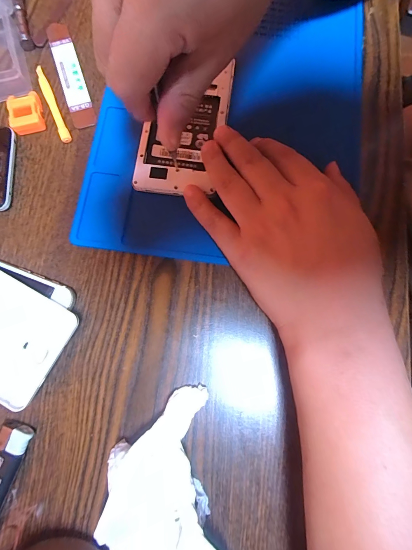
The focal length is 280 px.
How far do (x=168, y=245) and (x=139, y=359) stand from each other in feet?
0.292

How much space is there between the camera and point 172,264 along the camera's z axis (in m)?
0.223

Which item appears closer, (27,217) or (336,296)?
(336,296)

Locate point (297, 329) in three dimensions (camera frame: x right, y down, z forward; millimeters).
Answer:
(57, 32, 176)

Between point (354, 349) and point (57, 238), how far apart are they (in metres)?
0.227

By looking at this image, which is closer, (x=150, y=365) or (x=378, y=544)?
(x=378, y=544)

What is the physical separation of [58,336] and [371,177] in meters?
0.277

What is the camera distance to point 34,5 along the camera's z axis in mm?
261

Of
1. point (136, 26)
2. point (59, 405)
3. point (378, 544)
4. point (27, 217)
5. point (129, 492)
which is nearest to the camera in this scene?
point (136, 26)

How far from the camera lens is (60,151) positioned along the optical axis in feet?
0.784

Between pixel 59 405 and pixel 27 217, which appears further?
pixel 27 217

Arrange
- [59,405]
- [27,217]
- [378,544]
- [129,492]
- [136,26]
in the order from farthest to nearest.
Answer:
[27,217] > [59,405] > [129,492] > [378,544] > [136,26]

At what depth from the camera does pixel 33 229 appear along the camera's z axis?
0.229 metres

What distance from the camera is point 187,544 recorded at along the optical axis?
183mm

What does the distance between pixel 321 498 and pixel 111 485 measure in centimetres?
12.5

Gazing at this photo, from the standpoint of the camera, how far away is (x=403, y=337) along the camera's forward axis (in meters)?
0.213

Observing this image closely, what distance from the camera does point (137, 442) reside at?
19.0 cm

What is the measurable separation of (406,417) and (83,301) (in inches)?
8.60

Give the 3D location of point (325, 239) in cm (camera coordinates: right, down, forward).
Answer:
(7.2, -2.3, 16.5)

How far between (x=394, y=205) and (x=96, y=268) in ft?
0.815

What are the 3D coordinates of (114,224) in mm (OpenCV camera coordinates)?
(-73, -42, 223)

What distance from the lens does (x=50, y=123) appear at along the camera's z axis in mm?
243

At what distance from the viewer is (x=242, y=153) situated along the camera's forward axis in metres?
0.197
